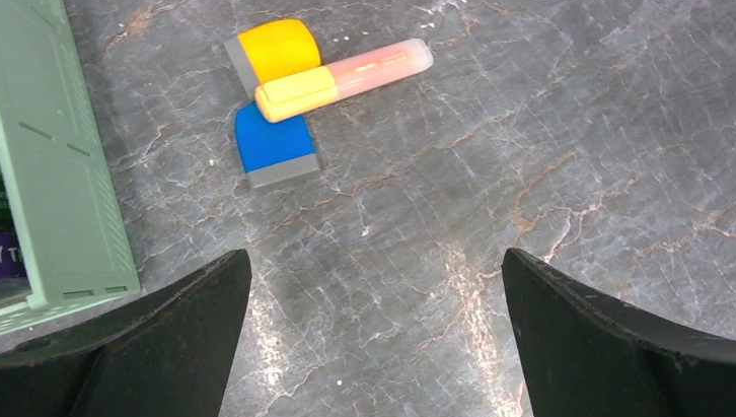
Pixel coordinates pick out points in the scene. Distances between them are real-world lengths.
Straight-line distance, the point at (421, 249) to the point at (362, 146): 8 centimetres.
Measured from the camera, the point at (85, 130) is 26 centimetres away.
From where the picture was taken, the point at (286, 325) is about 27 centimetres away.
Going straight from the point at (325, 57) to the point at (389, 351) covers 20 centimetres.
